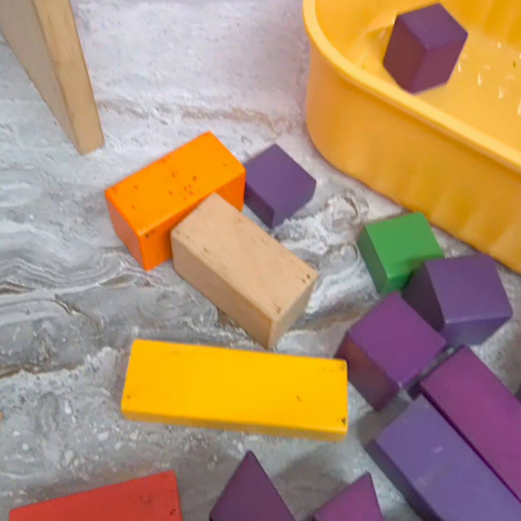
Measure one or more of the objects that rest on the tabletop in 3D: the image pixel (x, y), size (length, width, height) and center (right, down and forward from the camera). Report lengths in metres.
- orange block: [144, 208], [0.061, 0.034, 0.030], [-0.039, -0.019, 0.240] m

